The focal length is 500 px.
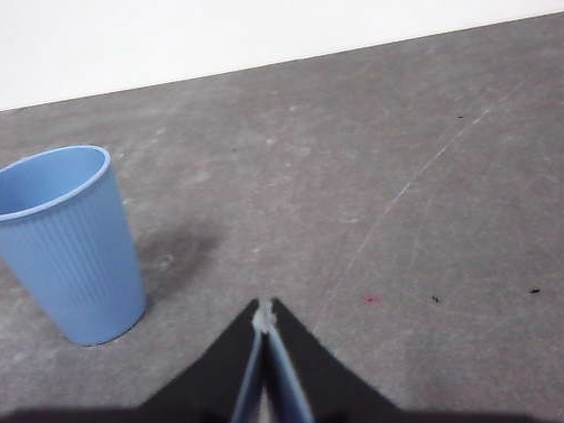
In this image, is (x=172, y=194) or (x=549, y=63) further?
(x=549, y=63)

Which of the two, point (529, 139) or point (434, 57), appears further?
point (434, 57)

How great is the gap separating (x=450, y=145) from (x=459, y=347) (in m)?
0.224

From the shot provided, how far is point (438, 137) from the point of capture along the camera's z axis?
455mm

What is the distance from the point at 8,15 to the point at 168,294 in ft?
2.069

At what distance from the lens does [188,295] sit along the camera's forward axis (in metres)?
0.338

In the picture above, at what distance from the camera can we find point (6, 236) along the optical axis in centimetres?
25.6

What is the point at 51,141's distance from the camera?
661 mm

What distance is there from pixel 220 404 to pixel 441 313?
0.748ft

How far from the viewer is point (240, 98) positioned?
653 mm

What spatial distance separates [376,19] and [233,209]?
42.0cm

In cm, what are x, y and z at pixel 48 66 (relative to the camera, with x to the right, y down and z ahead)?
(-36.9, -22.9, 79.3)

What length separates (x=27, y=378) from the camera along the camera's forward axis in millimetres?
301

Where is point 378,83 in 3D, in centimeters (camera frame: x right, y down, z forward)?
(11.3, -15.0, 59.7)

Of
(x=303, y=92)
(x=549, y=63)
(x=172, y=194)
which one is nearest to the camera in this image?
(x=172, y=194)

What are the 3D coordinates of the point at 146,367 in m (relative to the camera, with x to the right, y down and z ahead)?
(-0.079, 0.090, 0.291)

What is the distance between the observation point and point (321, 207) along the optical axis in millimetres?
400

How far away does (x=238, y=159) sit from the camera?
50.2 cm

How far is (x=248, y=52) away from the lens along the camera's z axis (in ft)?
2.453

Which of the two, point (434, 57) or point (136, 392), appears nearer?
point (136, 392)

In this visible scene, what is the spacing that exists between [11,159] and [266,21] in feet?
1.279

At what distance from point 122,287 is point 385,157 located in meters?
0.252

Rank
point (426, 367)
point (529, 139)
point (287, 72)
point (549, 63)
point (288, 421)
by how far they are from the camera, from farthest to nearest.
point (287, 72) > point (549, 63) > point (529, 139) > point (426, 367) > point (288, 421)
